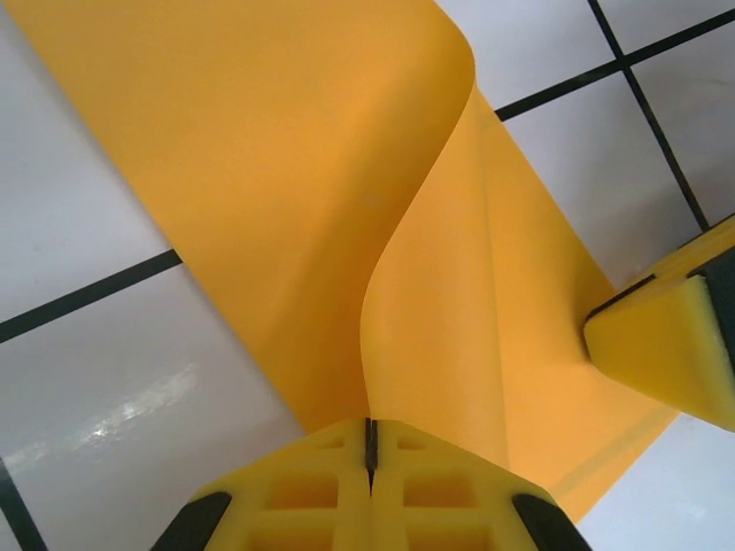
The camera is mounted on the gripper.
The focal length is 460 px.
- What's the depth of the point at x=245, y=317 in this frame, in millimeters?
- 109mm
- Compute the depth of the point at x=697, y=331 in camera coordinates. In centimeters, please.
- 9.5cm
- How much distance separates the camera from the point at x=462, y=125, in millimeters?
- 115mm
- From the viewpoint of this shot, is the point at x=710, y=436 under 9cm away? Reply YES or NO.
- NO
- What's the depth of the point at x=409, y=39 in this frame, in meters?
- 0.128m
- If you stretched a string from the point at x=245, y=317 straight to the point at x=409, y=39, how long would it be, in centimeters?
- 8.9cm
